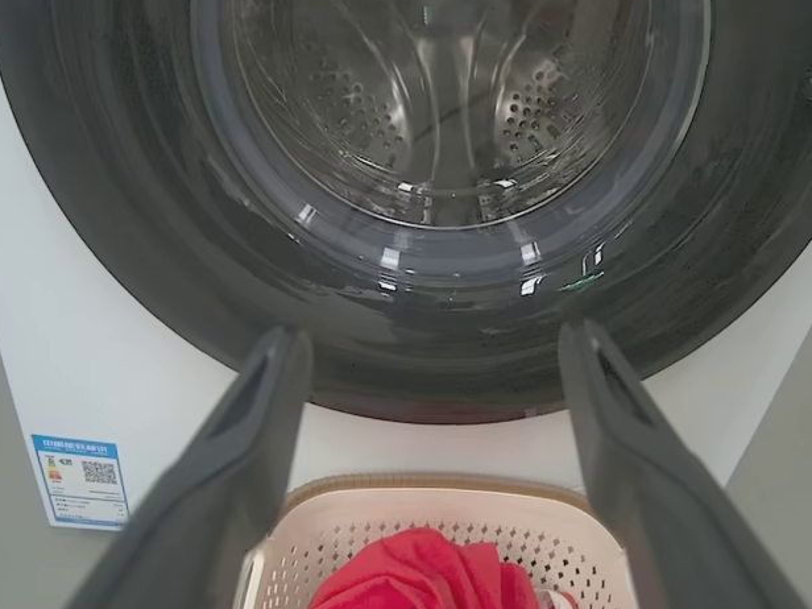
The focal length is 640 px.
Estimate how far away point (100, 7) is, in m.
0.337
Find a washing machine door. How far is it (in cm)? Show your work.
Position in the image: (102, 98)
Edge pixels: (8, 96), (799, 96)
Size in the image = 799 - 8 = 791 px
True size ≈ 43.9 cm
Depth = focal length × true size / size in the image = 640 × 43.9 / 791 = 35.5 cm
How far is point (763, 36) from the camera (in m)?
0.350
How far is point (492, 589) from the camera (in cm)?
46.4
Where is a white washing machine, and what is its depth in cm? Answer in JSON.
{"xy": [48, 324], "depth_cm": 45.9}
